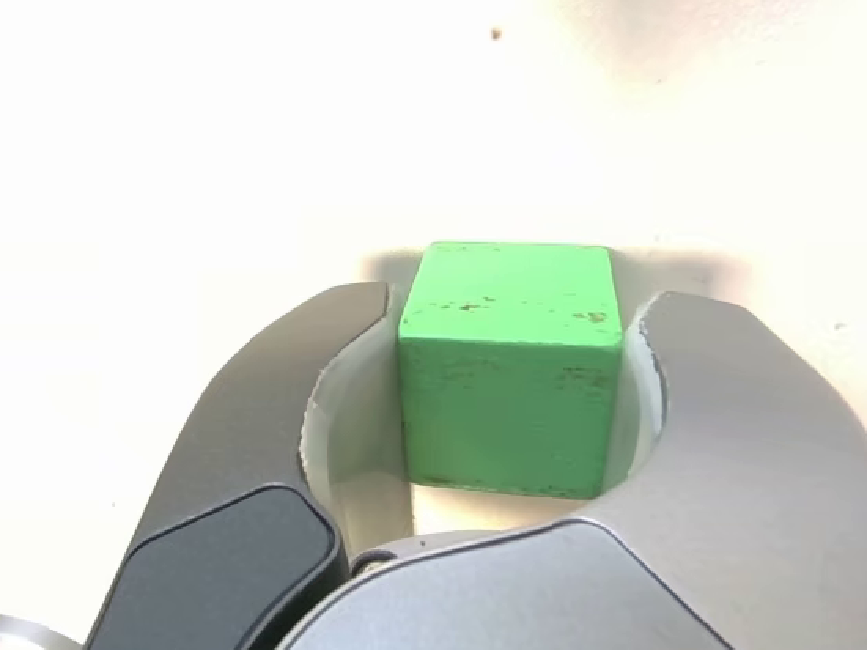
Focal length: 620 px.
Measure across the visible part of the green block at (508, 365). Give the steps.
Physical size ≈ 4.9 cm
Opposite edges: (499, 492), (517, 242)
Apparent size = √((517 - 499)² + (492 - 242)²) = 251 px
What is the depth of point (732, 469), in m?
0.066
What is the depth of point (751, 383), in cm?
7.7
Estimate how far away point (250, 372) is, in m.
0.091
